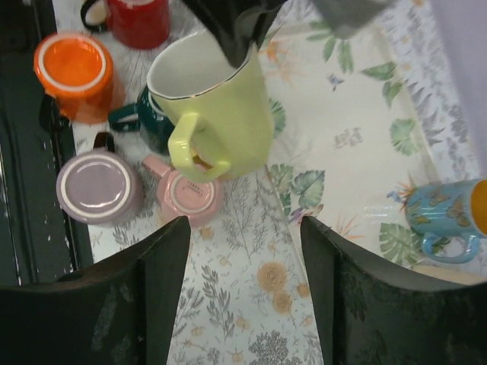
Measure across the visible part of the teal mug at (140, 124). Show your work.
Physical span ≈ 8.0 cm
Edges: (126, 104), (162, 154)
Span in pixels = √((162 - 126)² + (154 - 104)²) = 62 px
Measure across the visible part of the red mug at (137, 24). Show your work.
Physical span ≈ 11.8 cm
Edges: (84, 24), (170, 24)
Span in pixels = 170 - 84 = 86 px
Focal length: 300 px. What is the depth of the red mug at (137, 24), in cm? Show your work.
Distance from the camera = focal length · physical span / span in pixels = 300 · 11.8 / 86 = 41.2 cm
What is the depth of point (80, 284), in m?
0.07
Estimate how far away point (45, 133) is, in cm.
39.5
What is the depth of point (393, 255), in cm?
49.6
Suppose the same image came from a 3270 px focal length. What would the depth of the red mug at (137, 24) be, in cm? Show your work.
Distance from the camera = focal length · physical span / span in pixels = 3270 · 11.8 / 86 = 448.7 cm
